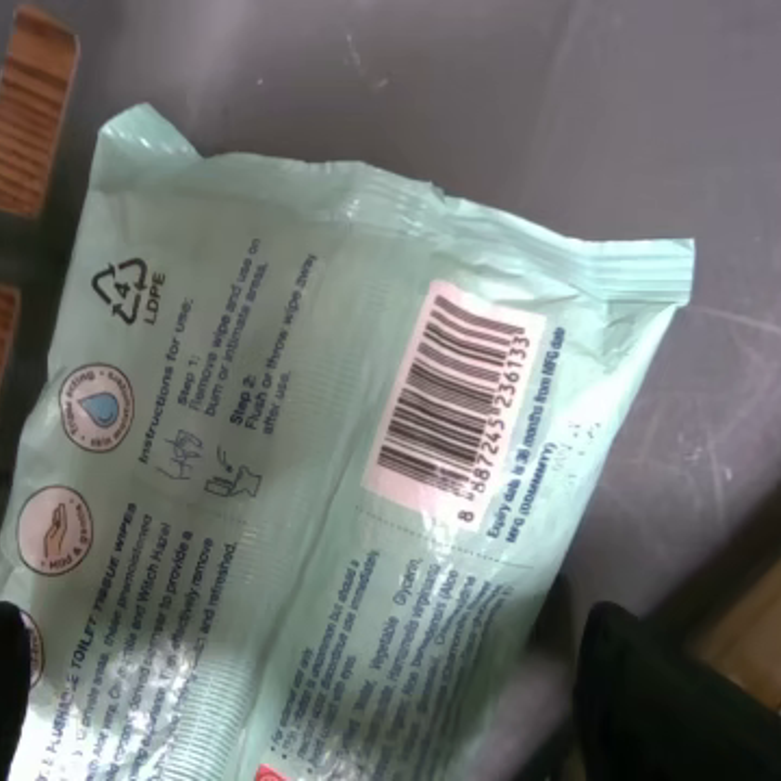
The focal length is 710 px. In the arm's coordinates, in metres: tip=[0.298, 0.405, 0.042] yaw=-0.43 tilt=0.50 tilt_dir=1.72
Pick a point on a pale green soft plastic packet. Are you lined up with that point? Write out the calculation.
Pale green soft plastic packet: at (350, 356)
Going straight down, the gripper lands at: (286, 641)
Gap right in the picture ≈ 0.008 m
Gap up in the picture ≈ 0.038 m
Picture right, in the arm's axes = (cos(yaw), sin(yaw)) = (cos(-0.43), sin(-0.43)) = (0.909, -0.417)
Picture up, in the arm's axes = (-sin(yaw), cos(yaw)) = (0.417, 0.909)
Move = gap right × picture right + gap up × picture up = 0.008 × (0.909, -0.417) + 0.038 × (0.417, 0.909) = (0.023, 0.031) m
Target = tip + move = (0.298, 0.405) + (0.023, 0.031) = (0.321, 0.436) m
Distance to move = √(0.023² + 0.031²) = 0.039 m
Lined up (within 0.02 m)? 0.039 ≥ 0.02, so no
